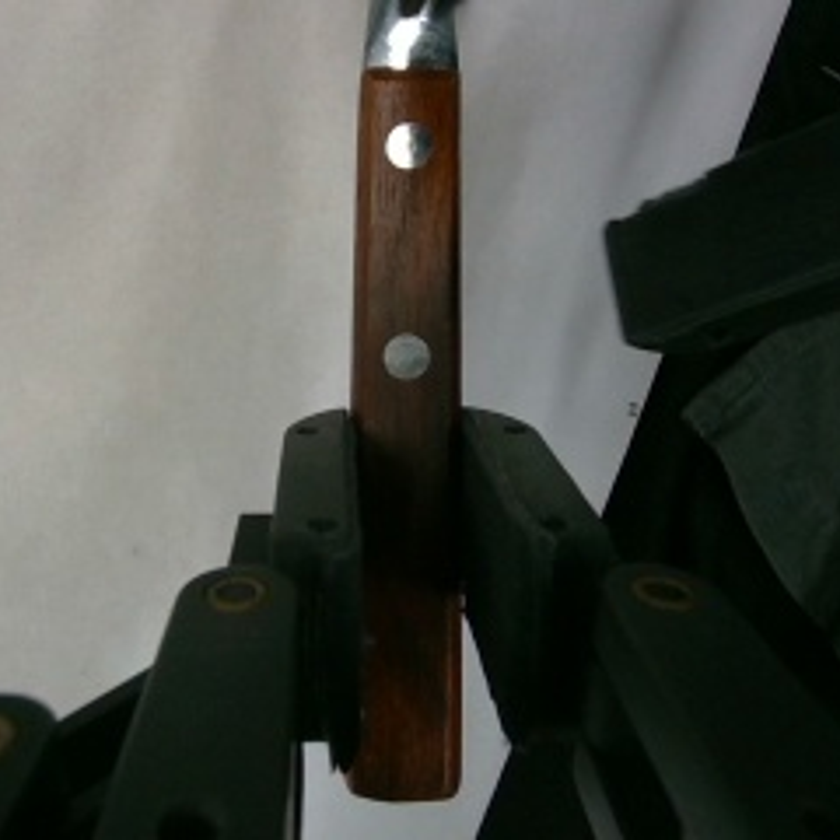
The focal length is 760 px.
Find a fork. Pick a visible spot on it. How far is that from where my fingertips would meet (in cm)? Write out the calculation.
Where the fingertips would meet: at (407, 471), depth: about 11.4 cm
Fork: at (407, 435), depth: about 9.0 cm
Ahead = object depth - fingertip depth = 9.0 - 11.4 = -2.4 cm
Right of the fingertips: about -0.2 cm
Down from the fingertips: about -0.6 cm
Total distance = sqrt(ahead^2 + right^2 + down^2) = sqrt((-2.4)^2 + (-0.2)^2 + (-0.6)^2) = 2.5 cm
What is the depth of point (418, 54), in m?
0.088
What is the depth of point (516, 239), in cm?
15.7
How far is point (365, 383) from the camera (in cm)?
9.1
